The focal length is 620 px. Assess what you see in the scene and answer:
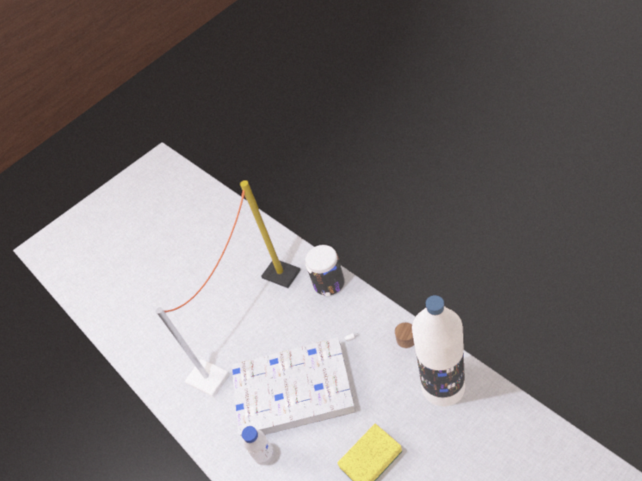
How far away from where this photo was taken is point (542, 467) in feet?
3.76

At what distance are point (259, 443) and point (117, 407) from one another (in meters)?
1.14

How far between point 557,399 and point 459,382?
823 mm

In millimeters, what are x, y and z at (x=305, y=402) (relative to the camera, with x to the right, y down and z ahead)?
(-31, 335, 1285)

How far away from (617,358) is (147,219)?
147.6cm

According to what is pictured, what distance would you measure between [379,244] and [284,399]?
1168mm

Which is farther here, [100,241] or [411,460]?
[100,241]

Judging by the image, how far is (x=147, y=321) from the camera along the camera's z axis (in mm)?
1544

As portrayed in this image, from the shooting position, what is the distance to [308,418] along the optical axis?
1.27m

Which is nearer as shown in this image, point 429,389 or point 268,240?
point 429,389

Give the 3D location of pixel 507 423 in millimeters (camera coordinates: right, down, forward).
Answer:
(362, 356, 1209)

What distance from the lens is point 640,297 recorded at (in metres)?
2.03

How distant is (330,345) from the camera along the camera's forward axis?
1359mm

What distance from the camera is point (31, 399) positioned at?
224.0 cm

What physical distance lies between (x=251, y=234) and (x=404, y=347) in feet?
1.78

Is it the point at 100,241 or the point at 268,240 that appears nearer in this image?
the point at 268,240

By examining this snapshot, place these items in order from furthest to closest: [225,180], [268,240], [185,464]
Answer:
[225,180]
[185,464]
[268,240]

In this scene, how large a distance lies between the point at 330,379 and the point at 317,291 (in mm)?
248

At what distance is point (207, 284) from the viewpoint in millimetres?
1582

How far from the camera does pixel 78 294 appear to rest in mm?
1646

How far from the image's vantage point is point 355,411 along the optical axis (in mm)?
1284

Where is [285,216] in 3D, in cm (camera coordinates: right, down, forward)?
(-14.8, -10.0, 257.5)

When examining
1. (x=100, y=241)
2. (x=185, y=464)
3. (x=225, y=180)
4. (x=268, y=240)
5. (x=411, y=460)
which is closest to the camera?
(x=411, y=460)
